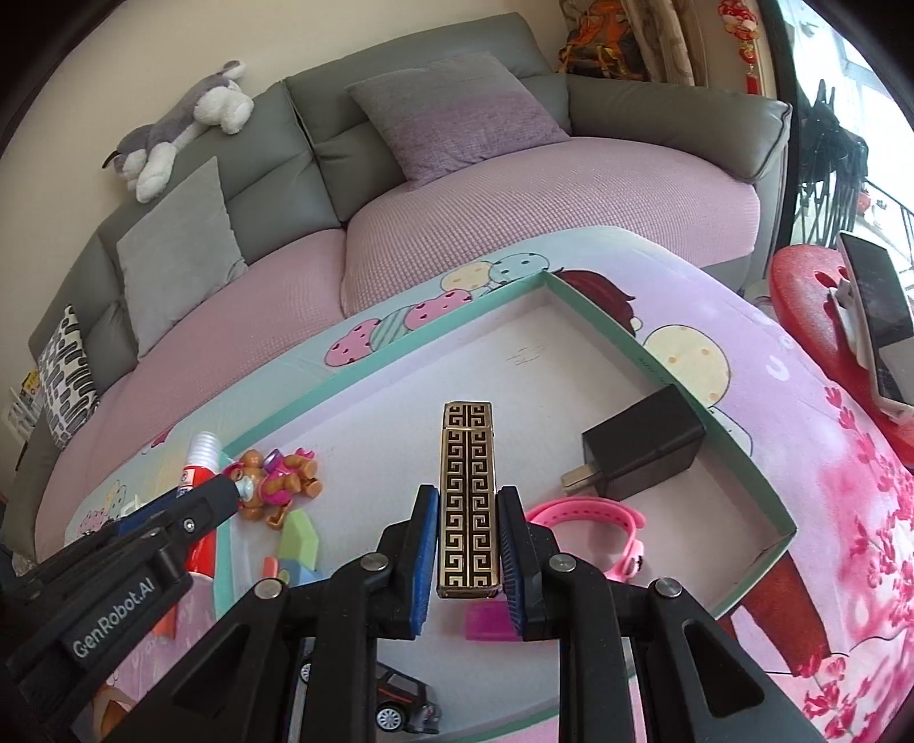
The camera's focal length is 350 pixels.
### If someone looks at a mirrored copy of this photo, which side, right or left, should they search for the toy pup?
right

### Suppose I mirror this picture across its vertical axis. Would the toy pup then appear on the left or right?
right

